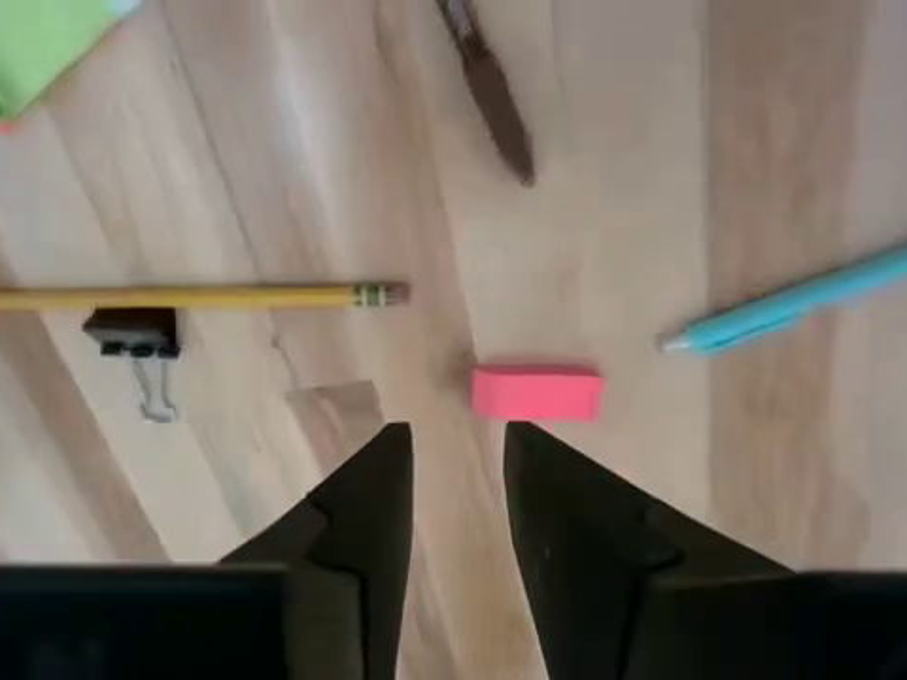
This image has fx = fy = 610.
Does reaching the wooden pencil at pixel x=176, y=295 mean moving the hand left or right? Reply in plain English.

Relative to my fingers, the wooden pencil at pixel x=176, y=295 is on my left.

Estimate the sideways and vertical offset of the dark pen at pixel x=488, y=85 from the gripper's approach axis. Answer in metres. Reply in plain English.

To center the dark pen at pixel x=488, y=85 on the tool axis, the gripper moves 0.016 metres right and 0.067 metres up.

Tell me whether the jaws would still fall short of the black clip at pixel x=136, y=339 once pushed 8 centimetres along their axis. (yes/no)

yes

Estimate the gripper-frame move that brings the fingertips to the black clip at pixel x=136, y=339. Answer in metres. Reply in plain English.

In the end effector's own frame, reaching the black clip at pixel x=136, y=339 takes a move of 0.120 metres left, 0.026 metres down and 0.136 metres forward.

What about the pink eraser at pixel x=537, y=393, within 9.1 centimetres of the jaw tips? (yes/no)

no

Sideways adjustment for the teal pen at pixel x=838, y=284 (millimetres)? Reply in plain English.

Lining my fingers up with the teal pen at pixel x=838, y=284 takes a sideways move of 142 millimetres right.

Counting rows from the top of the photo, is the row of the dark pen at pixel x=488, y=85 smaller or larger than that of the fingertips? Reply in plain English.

The row number is smaller for the dark pen at pixel x=488, y=85.

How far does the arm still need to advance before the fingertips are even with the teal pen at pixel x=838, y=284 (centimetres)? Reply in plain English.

The approach depth from the fingertips to the teal pen at pixel x=838, y=284 is about 11.3 centimetres.

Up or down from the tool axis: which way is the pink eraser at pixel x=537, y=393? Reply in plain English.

In the gripper's frame, pointing straight at the pink eraser at pixel x=537, y=393 requires the gripper to move down.

